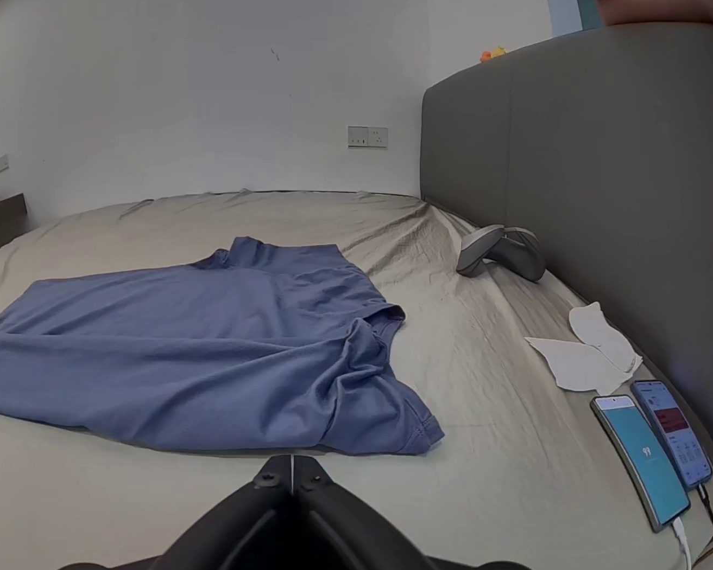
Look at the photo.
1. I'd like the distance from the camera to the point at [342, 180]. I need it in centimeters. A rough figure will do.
137 cm
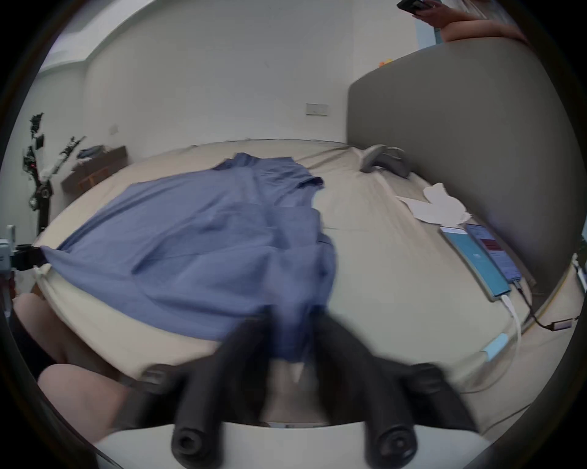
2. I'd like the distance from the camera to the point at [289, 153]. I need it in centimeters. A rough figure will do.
59 cm
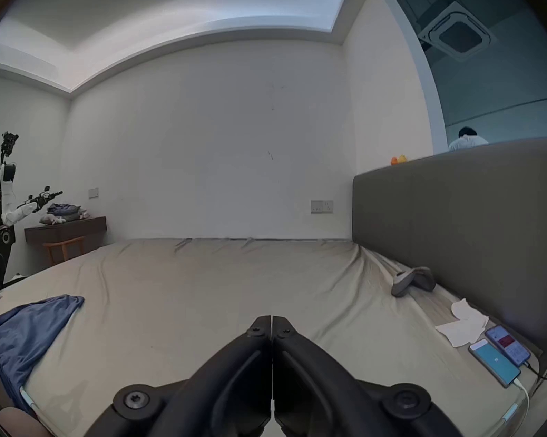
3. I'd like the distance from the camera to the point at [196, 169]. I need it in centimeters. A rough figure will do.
144 cm
